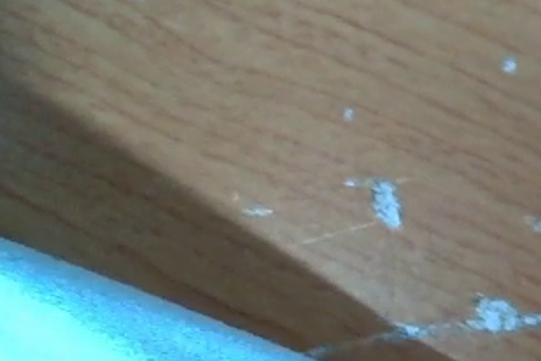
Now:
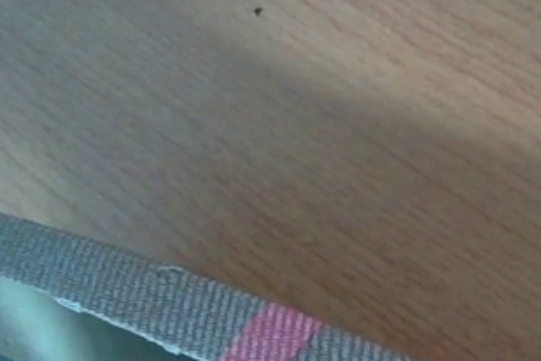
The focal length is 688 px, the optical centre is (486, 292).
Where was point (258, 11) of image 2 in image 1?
out of view
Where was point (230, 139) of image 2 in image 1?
out of view
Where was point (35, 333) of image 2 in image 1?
out of view
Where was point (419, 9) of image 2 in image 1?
out of view
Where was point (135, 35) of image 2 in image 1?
out of view
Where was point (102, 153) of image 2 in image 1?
out of view
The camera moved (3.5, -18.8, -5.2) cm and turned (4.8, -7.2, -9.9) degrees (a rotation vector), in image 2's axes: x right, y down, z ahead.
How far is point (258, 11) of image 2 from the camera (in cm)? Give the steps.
Match in image 1: out of view, so can't triangulate
Estimated depth ≈ 14.2 cm
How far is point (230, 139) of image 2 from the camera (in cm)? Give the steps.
Match in image 1: out of view, so can't triangulate
Estimated depth ≈ 14.5 cm
